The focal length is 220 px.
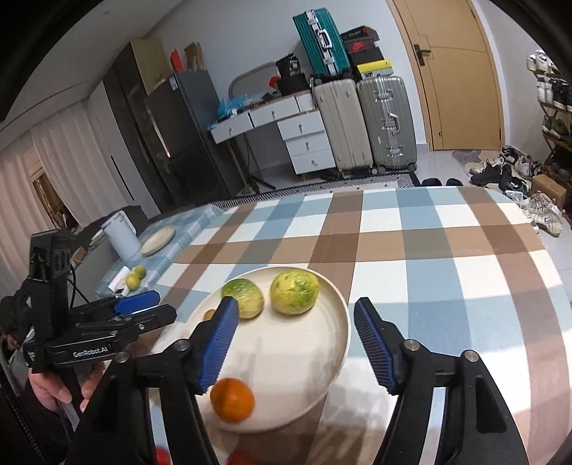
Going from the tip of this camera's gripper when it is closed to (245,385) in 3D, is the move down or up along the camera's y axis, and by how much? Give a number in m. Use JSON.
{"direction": "down", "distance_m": 0.078}

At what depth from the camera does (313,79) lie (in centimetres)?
127.2

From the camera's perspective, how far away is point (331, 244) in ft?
1.059

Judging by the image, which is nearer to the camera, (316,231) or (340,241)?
(340,241)

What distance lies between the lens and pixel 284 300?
0.213 metres

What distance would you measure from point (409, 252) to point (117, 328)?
0.327 metres

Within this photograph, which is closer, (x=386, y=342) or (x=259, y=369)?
(x=386, y=342)

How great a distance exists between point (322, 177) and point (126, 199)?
2.931 meters

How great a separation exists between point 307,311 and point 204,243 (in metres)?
0.331

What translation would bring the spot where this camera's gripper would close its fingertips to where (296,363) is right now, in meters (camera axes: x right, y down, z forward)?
(-0.001, 0.074, 0.061)

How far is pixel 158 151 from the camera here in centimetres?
196.0

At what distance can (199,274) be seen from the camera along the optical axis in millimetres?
375

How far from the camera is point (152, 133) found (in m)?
1.814

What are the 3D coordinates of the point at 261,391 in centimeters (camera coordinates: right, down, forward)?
(-3.2, 13.6, 17.3)

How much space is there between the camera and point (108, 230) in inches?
30.77

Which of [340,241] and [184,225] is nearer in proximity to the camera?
[340,241]

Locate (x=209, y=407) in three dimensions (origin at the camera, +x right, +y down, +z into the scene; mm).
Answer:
(-83, 153, 157)

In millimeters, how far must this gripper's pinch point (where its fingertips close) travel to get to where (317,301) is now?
110

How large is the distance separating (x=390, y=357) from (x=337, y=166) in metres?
1.727

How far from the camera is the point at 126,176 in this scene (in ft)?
7.571

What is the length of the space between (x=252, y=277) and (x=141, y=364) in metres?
0.219

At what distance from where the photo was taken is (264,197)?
5.987 feet

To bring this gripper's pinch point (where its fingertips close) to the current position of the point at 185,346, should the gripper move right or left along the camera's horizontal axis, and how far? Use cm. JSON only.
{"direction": "left", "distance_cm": 4.5}

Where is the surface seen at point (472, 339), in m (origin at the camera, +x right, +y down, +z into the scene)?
(0.164, 0.086, 0.141)

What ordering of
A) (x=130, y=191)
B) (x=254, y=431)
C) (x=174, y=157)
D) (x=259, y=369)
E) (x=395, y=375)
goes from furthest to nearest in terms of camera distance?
(x=130, y=191) → (x=174, y=157) → (x=259, y=369) → (x=254, y=431) → (x=395, y=375)

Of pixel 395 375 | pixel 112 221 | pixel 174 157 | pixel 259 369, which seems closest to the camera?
pixel 395 375

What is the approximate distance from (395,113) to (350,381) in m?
1.605
